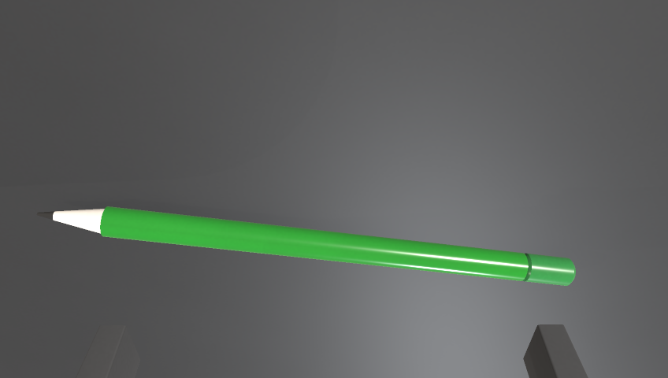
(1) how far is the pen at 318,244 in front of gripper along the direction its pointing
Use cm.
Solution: 2.2 cm from the fingertips.
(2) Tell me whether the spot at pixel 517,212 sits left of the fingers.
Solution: nope
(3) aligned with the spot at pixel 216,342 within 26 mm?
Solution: nope
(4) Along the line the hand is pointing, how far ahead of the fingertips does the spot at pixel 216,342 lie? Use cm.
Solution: 3.2 cm or so.
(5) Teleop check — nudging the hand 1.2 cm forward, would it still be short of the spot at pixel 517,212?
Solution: yep
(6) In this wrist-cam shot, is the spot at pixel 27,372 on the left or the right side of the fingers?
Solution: Left, no doubt.
